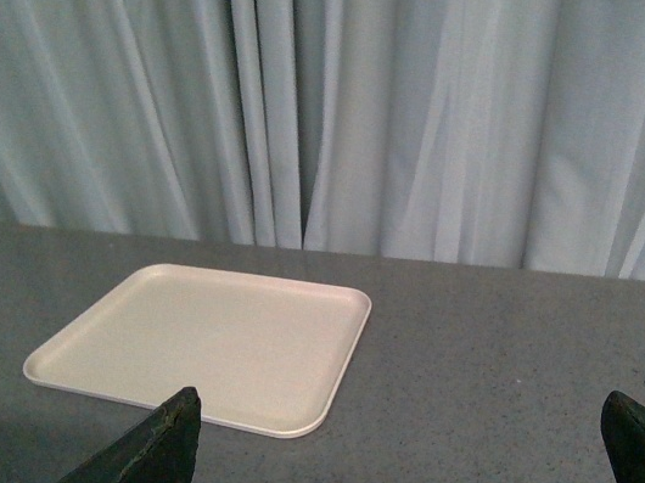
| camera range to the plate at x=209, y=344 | 0.508 m |
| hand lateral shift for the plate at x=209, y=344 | left by 0.169 m |
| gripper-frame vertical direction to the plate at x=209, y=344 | down |
